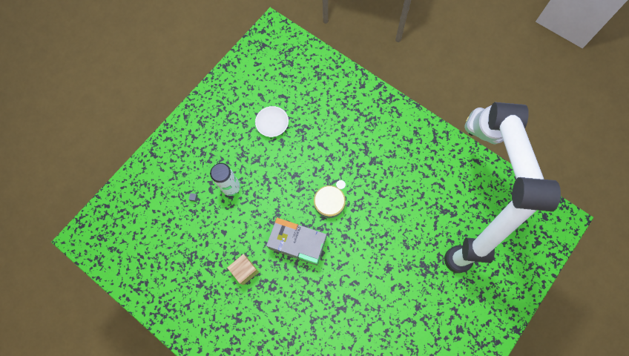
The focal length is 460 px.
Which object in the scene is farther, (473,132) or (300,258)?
(300,258)

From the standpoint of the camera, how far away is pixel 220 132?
1324mm

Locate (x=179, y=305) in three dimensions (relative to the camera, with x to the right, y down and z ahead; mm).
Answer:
(-350, 331, 1183)

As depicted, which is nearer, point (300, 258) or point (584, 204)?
point (300, 258)

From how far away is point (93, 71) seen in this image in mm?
2277

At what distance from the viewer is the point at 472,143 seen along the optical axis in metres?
1.29

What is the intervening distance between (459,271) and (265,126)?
661 mm

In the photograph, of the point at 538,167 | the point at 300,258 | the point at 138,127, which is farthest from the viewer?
the point at 138,127

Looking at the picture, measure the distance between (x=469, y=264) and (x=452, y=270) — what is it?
4.5 centimetres

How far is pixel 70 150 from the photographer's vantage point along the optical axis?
2.15m

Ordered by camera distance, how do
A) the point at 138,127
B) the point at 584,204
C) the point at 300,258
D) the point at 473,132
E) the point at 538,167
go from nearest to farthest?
the point at 538,167 → the point at 473,132 → the point at 300,258 → the point at 584,204 → the point at 138,127

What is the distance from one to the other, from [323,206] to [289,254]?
0.507 ft

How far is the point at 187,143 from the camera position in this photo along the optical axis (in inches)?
51.87

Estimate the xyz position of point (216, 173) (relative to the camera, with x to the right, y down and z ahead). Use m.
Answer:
(-0.247, -0.012, 1.146)

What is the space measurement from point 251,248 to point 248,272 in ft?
0.28

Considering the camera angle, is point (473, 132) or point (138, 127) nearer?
point (473, 132)

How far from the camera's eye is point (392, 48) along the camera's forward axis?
2.26m

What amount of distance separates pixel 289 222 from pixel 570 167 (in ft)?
4.94

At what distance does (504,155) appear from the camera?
207.5 cm

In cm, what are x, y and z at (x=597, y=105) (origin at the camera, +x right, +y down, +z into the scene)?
(132.6, -33.9, 213.2)

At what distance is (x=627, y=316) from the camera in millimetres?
1854

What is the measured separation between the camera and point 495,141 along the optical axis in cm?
100.2

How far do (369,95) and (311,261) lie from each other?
52.3 centimetres
